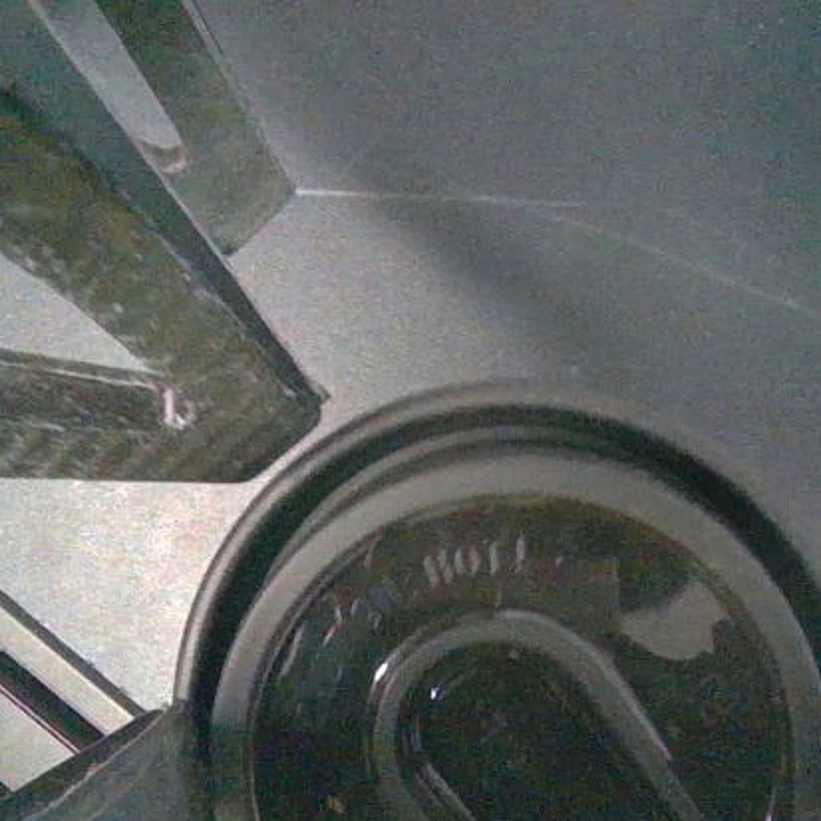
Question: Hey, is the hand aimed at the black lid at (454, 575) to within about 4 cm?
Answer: Yep

